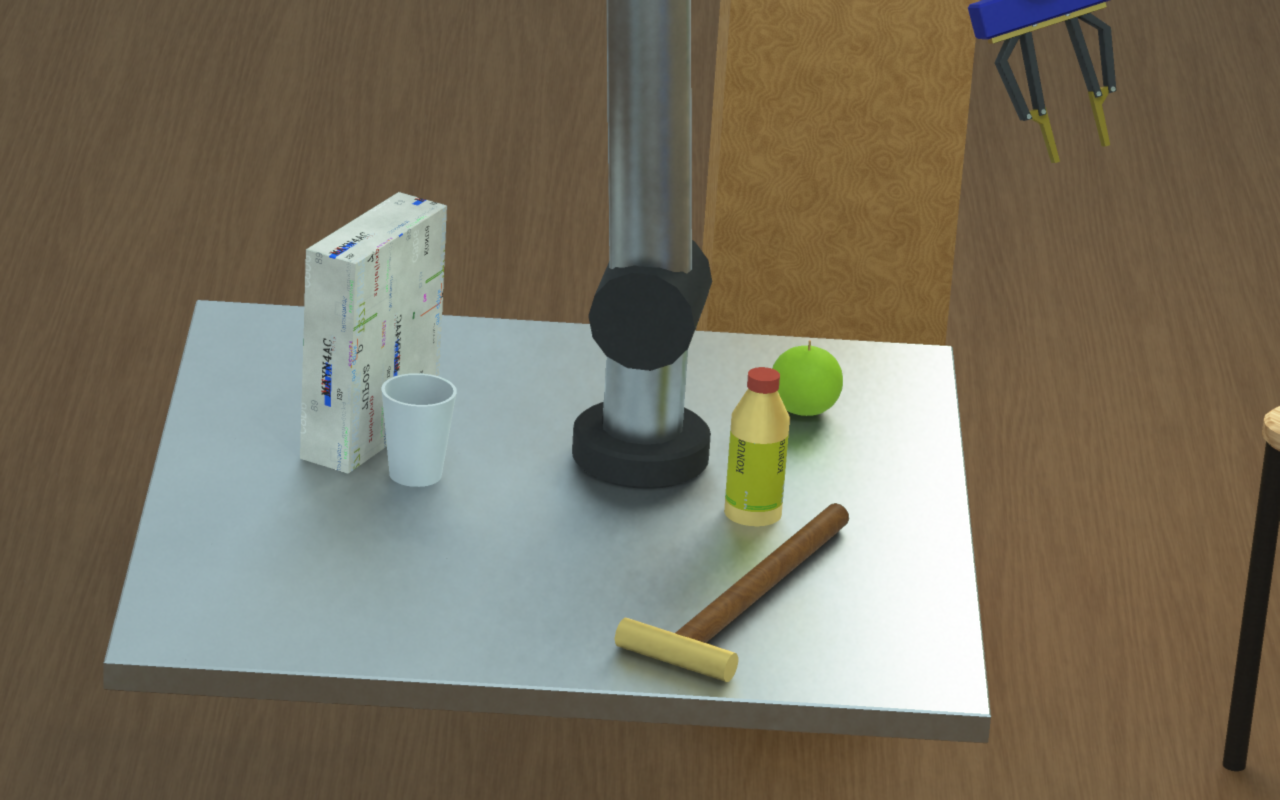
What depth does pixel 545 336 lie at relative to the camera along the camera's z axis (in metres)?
4.531

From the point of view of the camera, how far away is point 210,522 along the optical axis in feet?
13.543

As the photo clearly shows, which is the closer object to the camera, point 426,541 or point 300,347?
point 426,541

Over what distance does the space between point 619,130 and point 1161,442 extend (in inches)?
84.23

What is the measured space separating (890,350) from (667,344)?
0.436 meters

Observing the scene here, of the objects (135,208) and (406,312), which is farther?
(135,208)

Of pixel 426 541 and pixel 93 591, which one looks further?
pixel 93 591

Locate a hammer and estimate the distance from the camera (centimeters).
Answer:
(729, 605), 399.6 centimeters

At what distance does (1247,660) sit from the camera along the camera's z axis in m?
5.256

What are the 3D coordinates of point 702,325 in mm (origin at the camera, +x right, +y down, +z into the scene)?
(76, -91, 5449)

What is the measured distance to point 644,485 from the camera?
4.236m

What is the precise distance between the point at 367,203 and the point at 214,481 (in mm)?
2500

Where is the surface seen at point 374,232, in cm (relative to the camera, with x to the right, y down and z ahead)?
(-25.0, -15.7, 420.0)

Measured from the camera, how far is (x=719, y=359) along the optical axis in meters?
4.507

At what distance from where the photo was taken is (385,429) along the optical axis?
165.78 inches

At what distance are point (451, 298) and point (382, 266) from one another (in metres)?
2.206

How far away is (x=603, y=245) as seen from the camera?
6.588 m

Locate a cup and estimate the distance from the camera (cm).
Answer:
(417, 426), 418.0 cm

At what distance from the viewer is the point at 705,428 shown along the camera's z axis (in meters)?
4.286
